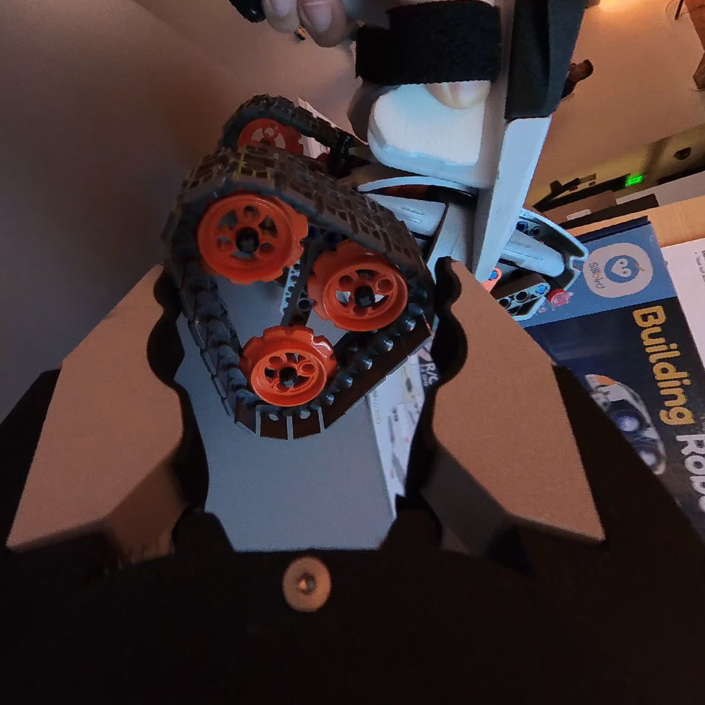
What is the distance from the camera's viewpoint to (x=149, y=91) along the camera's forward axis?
0.659 feet

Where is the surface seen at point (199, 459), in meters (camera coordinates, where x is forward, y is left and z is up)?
(0.081, 0.030, -0.020)

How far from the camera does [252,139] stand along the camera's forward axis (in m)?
0.178

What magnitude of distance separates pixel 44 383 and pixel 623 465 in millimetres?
107

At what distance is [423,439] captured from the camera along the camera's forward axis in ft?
0.257

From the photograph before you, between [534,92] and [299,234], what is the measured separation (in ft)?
0.290

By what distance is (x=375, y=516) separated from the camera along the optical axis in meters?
0.322

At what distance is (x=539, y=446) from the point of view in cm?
7.8

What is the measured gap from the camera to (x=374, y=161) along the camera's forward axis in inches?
6.51

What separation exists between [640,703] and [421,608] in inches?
0.85

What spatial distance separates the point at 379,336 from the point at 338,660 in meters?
0.102

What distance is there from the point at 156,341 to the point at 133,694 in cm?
6.5

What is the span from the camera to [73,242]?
0.155 metres

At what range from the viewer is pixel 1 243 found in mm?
133

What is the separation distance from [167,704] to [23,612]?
0.077 ft

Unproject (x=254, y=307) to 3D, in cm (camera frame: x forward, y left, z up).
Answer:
(23.7, 5.9, 2.9)

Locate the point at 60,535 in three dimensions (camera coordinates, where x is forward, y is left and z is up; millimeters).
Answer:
(60, 42, -25)

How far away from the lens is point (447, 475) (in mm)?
74
